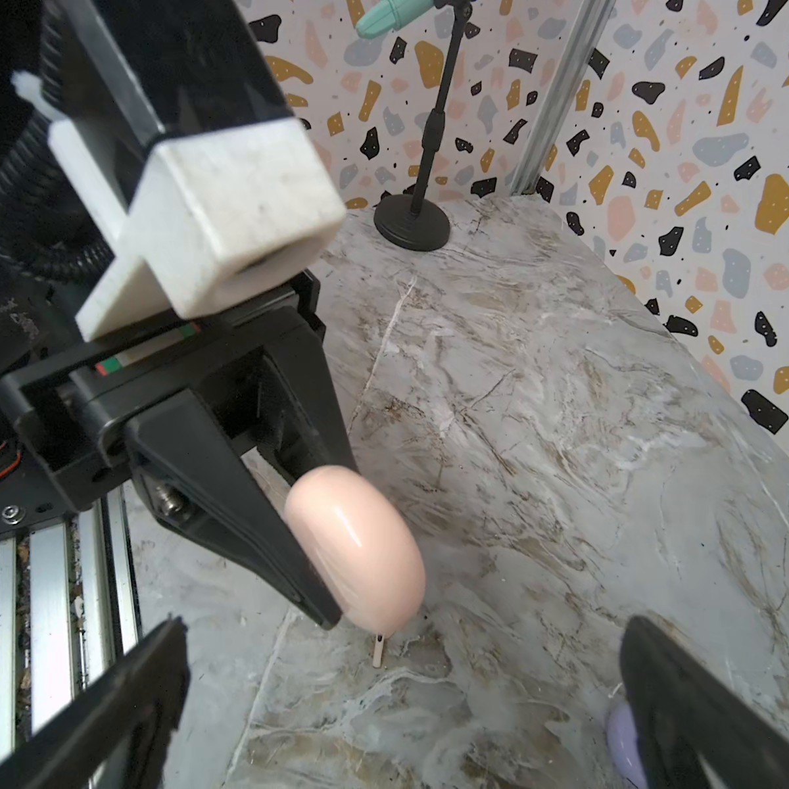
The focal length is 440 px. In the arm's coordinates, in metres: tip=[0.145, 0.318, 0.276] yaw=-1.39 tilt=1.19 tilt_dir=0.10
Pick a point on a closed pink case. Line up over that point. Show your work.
Closed pink case: pixel (357, 547)
Spot straight below the gripper: (321, 748)
Error right in the image: about -0.010 m, after correcting for the viewing angle (in raw pixels, the point is right of the landing spot)
Error up in the image: about 0.024 m
Image right, in the arm's axes = (cos(yaw), sin(yaw)) = (cos(-1.39), sin(-1.39)) = (0.180, -0.984)
Image up, in the arm's axes = (-sin(yaw), cos(yaw)) = (0.984, 0.180)
Move = error right * image right + error up * image up = -0.010 * (0.180, -0.984) + 0.024 * (0.984, 0.180) = (0.022, 0.014) m
Goal = tip + move = (0.145, 0.318) + (0.022, 0.014) = (0.167, 0.332) m
Length of the move = sqrt(0.022^2 + 0.014^2) = 0.026 m
Lined up before the move (within 0.02 m)? 0.026 >= 0.02, so no
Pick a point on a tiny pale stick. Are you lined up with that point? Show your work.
Tiny pale stick: pixel (380, 649)
Spot straight below the gripper: (321, 748)
Error right in the image: about 0.035 m
Error up in the image: about 0.054 m
Image right, in the arm's axes = (cos(yaw), sin(yaw)) = (cos(-1.39), sin(-1.39)) = (0.180, -0.984)
Image up, in the arm's axes = (-sin(yaw), cos(yaw)) = (0.984, 0.180)
Move = error right * image right + error up * image up = 0.035 * (0.180, -0.984) + 0.054 * (0.984, 0.180) = (0.059, -0.025) m
Goal = tip + move = (0.145, 0.318) + (0.059, -0.025) = (0.204, 0.293) m
Length of the move = sqrt(0.059^2 + (-0.025)^2) = 0.064 m
Lined up (within 0.02 m)? 0.064 >= 0.02, so no
